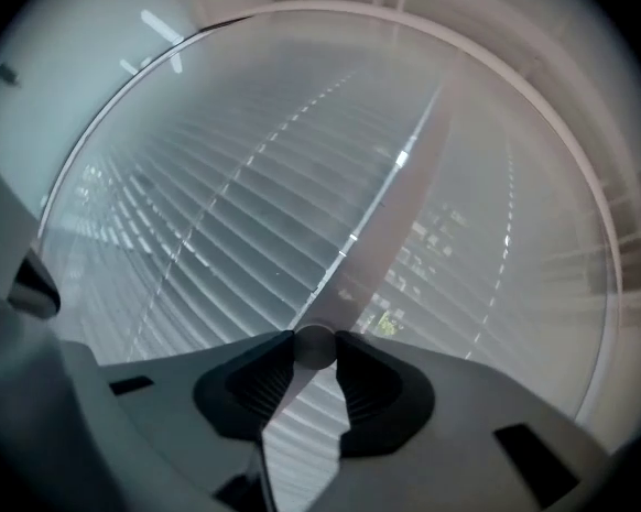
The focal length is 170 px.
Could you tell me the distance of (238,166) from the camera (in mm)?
173

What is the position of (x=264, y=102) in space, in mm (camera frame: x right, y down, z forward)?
(-84, -237, 194)

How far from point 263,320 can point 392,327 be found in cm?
11.8

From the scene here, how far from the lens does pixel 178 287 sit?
14.8cm

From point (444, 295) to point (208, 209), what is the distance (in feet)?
0.886

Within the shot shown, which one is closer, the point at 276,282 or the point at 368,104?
the point at 276,282

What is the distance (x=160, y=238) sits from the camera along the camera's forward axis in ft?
0.517

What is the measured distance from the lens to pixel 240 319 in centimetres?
14.3

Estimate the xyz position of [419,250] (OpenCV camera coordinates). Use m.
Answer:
(0.097, -0.005, 0.152)

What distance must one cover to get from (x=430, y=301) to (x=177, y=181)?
33.6cm

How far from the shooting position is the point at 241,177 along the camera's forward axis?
0.170 metres

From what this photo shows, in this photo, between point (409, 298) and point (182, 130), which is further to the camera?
point (182, 130)

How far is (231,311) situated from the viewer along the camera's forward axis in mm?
145

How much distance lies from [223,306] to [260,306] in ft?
0.132

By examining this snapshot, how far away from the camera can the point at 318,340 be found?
99mm

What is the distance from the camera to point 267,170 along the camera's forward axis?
0.171m

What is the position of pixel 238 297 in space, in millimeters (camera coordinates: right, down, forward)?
(-78, 41, 147)

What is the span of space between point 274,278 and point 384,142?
0.204 meters

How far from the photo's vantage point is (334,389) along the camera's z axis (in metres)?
0.130

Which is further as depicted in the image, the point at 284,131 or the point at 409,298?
the point at 284,131

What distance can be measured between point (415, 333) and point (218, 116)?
0.394 metres
